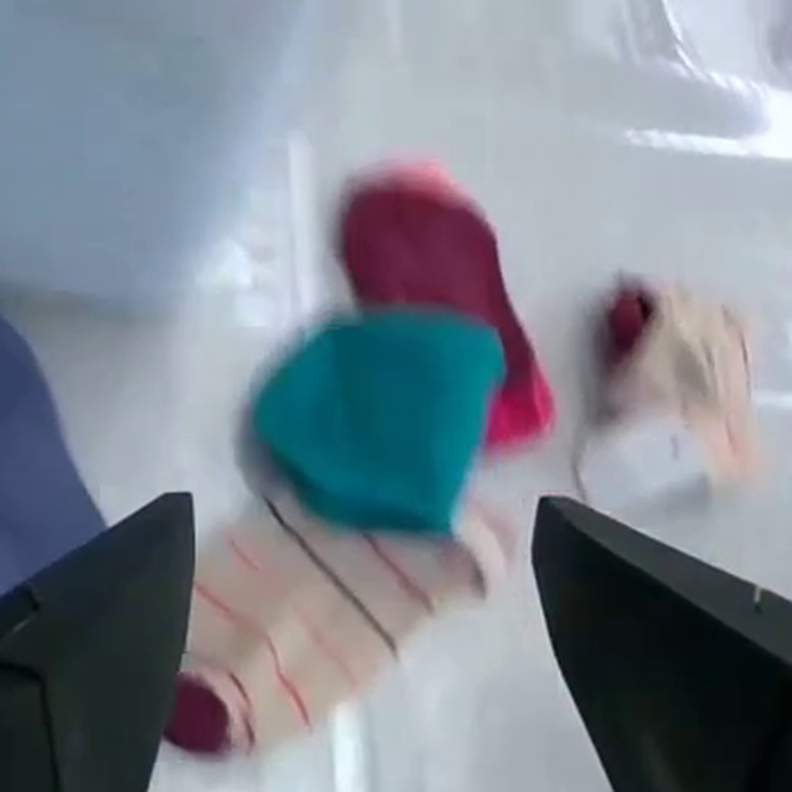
[INFO] the striped sock at (341,595) ahead of fingertips along the tool axis: 13.7 centimeters
[INFO] sideways alignment to the teal sock at (377,420): right 1.7 centimeters
[INFO] forward gap from the fingertips along the approach axis to the teal sock at (377,420): 15.4 centimeters
[INFO] Up or down in image to aim the gripper at the striped sock at (341,595): down
